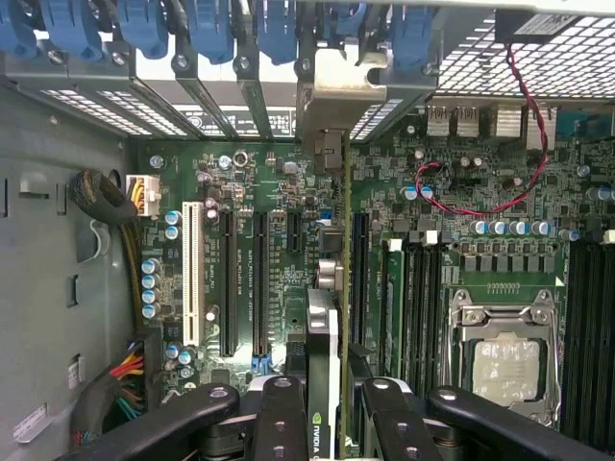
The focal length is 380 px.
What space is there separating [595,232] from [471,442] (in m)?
0.200

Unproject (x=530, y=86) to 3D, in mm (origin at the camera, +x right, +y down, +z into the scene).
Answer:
(110, -73, 184)

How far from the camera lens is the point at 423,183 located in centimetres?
23.7

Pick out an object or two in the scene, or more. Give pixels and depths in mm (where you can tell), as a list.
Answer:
- blue latches (280, 29): 112 mm
- motherboard (289, 192): 236 mm
- gpu (324, 336)
- processor socket (504, 360): 240 mm

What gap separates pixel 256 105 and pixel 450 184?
0.131m

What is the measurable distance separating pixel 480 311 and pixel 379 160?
11.7 cm

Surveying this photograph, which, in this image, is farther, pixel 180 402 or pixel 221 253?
pixel 221 253

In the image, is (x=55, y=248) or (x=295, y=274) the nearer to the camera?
(x=55, y=248)

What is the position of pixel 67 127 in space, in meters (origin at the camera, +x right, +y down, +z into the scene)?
(-0.107, -0.048, 0.168)

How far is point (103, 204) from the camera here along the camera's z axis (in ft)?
0.561

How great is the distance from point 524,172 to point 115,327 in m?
0.268

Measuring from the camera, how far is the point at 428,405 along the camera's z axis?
96mm

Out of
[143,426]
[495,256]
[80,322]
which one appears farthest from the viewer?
[495,256]

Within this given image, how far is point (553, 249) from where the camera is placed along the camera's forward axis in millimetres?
244

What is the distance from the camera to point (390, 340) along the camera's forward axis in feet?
0.789

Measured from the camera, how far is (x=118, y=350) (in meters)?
0.219

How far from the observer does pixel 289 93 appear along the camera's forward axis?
14.4cm

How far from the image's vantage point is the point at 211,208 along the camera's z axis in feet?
0.744
